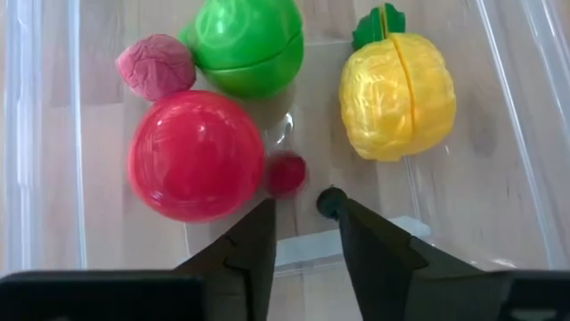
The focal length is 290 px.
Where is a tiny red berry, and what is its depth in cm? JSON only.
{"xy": [285, 174], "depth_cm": 14.3}
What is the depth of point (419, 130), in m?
0.118
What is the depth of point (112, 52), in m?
0.162
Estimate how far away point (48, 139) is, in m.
0.151
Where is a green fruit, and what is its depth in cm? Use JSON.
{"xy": [248, 45], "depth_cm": 11.2}
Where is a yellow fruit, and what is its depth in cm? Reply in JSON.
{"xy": [396, 95], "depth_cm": 11.5}
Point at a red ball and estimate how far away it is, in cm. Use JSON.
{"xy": [194, 154], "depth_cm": 10.3}
